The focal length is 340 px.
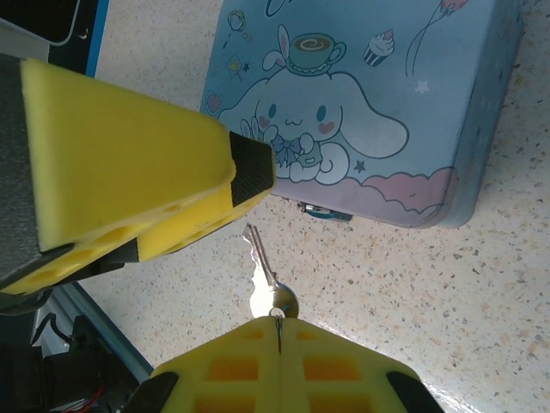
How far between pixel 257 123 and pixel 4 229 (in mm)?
156

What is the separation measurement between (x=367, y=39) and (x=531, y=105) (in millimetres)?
97

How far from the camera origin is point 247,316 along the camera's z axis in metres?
0.295

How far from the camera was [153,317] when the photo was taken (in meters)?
0.393

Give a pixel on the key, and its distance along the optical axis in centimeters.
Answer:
(265, 276), 10.4 centimeters

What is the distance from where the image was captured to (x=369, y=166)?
15.2 cm

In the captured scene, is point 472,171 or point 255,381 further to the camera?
point 472,171

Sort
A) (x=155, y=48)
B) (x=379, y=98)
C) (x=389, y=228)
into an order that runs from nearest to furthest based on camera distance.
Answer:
(x=379, y=98)
(x=389, y=228)
(x=155, y=48)

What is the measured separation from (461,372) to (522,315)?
0.151 feet

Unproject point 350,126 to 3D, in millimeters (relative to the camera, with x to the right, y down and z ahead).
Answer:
(35, -40, 160)

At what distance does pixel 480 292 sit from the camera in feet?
0.602

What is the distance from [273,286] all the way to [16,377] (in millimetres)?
414

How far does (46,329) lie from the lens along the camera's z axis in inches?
24.77

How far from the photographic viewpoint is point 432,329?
7.78 inches

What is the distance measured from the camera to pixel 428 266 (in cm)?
20.2

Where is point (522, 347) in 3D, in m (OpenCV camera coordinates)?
(0.126, 0.070, 0.170)

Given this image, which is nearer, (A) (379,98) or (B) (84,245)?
(B) (84,245)

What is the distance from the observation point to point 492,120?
17.1 cm

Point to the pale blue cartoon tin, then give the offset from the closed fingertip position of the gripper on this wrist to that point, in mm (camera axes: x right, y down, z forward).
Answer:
[377,103], offset (45, -83, 59)

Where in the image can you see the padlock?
(326, 212)
